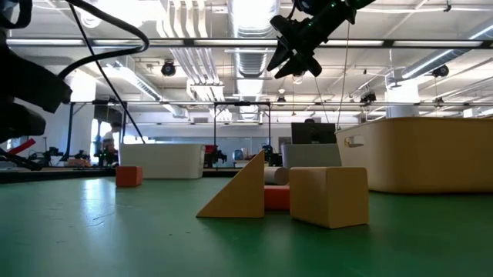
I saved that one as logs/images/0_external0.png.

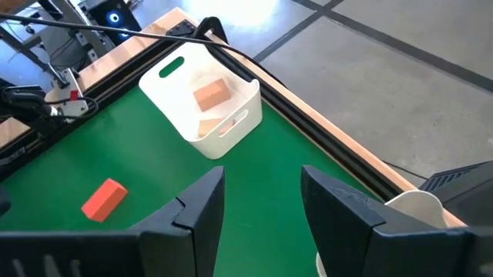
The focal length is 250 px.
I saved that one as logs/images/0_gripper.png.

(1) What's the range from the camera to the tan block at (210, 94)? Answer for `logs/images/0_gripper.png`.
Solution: 17.5 inches
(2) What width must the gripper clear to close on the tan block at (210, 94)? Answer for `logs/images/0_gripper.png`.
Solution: 1.6 inches
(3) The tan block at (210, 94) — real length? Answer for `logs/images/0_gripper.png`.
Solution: 2.3 inches
